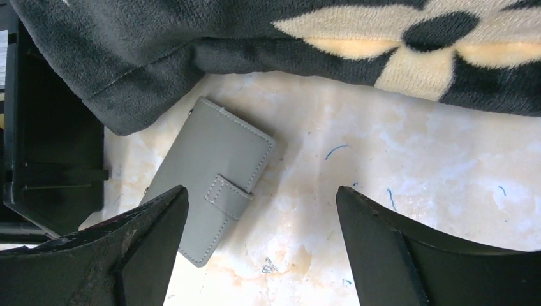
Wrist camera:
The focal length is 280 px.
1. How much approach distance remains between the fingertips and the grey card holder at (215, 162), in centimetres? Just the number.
4.3
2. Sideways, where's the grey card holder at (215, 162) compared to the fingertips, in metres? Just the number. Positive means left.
0.036
